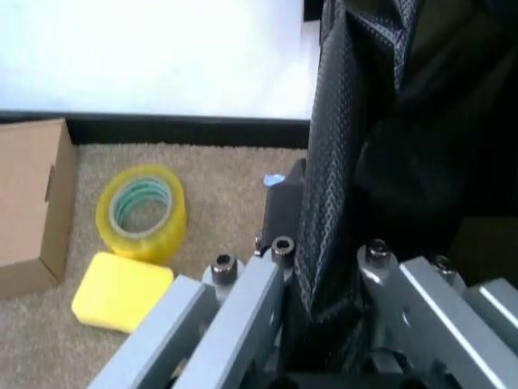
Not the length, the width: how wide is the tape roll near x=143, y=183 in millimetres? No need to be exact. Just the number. 133
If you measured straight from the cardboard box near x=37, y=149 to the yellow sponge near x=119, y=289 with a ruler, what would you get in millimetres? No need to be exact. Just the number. 217
